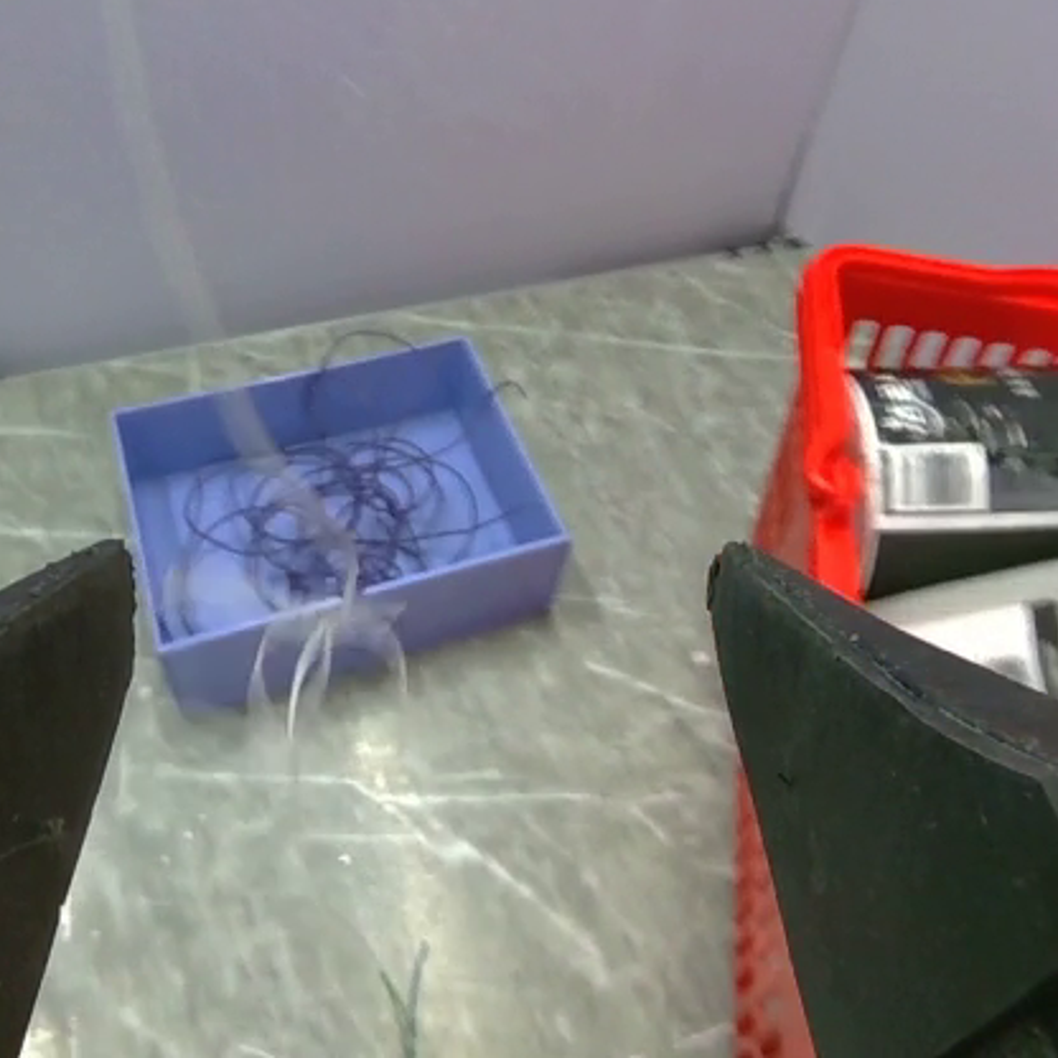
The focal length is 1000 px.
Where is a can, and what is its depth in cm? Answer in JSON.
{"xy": [1000, 466], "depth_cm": 38.6}
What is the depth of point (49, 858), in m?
0.118
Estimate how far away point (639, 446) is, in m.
0.692
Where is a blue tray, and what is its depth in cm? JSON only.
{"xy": [492, 576], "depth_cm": 54.9}
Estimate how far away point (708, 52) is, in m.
0.711
